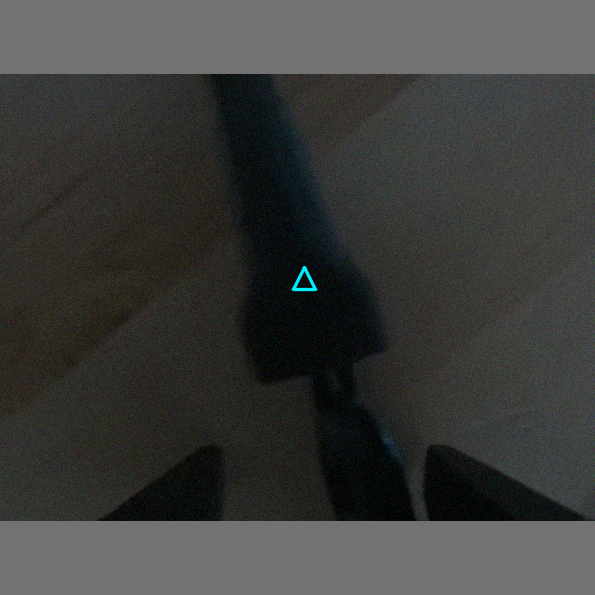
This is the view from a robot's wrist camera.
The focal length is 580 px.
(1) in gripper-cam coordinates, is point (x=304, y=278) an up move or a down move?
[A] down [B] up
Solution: B
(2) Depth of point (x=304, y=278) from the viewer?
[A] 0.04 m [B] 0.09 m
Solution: B
